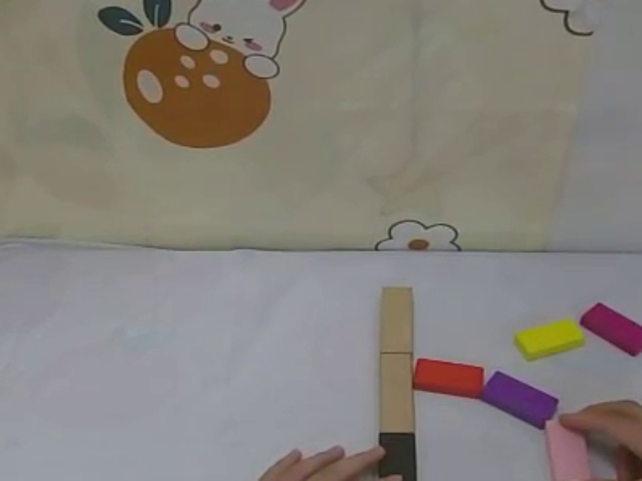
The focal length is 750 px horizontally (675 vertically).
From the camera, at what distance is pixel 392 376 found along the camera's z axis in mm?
659

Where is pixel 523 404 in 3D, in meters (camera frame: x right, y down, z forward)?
(0.173, 0.156, 0.629)

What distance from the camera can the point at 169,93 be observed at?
0.66 meters

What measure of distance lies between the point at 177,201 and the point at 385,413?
314 millimetres

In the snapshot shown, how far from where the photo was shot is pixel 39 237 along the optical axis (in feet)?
2.75

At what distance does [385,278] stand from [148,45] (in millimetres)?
328

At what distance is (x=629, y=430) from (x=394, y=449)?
0.18 metres

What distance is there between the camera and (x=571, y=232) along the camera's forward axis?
784mm

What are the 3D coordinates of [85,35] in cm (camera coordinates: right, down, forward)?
(-19.4, -18.8, 63.8)

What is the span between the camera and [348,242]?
2.609 ft

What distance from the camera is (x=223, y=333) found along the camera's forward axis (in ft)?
2.37

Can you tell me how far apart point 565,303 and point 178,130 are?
0.41m

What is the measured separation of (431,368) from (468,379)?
34mm

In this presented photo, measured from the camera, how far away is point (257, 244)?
80.6 cm

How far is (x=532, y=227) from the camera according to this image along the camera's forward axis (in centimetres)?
77.8

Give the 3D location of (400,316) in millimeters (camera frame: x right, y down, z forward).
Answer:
(76, 81, 711)

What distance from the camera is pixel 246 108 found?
2.151ft
